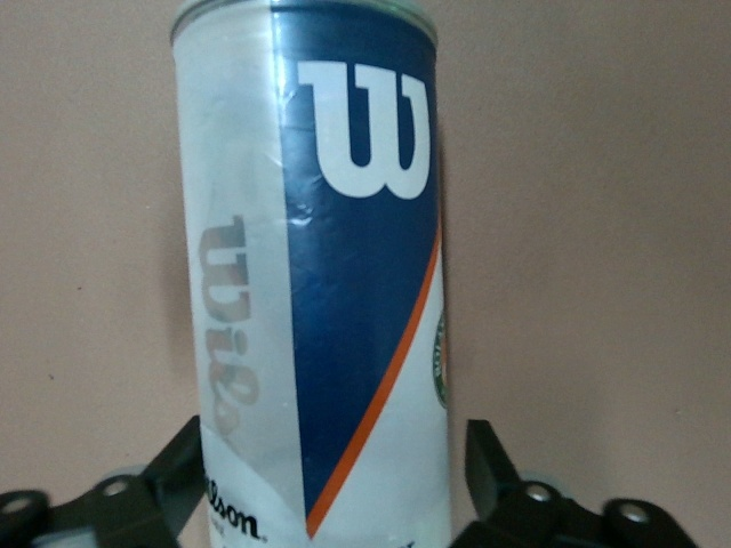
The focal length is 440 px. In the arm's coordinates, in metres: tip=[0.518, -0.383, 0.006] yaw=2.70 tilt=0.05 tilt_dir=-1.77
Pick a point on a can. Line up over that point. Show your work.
Can: at (308, 97)
Where the gripper would land: (341, 446)
Gap right in the picture ≈ 0.000 m
Gap up in the picture ≈ 0.105 m
Picture right, in the arm's axes = (cos(yaw), sin(yaw)) = (cos(2.70), sin(2.70)) = (-0.904, 0.427)
Picture up, in the arm's axes = (-sin(yaw), cos(yaw)) = (-0.427, -0.904)
Move = gap right × picture right + gap up × picture up = 0.000 × (-0.904, 0.427) + 0.105 × (-0.427, -0.904) = (-0.045, -0.095) m
New position = tip + move = (0.518, -0.383) + (-0.045, -0.095) = (0.473, -0.478) m
Length of the move = √((-0.045)² + (-0.095)²) = 0.105 m
Already lined up (within 0.02 m)? 0.105 ≥ 0.02, so no
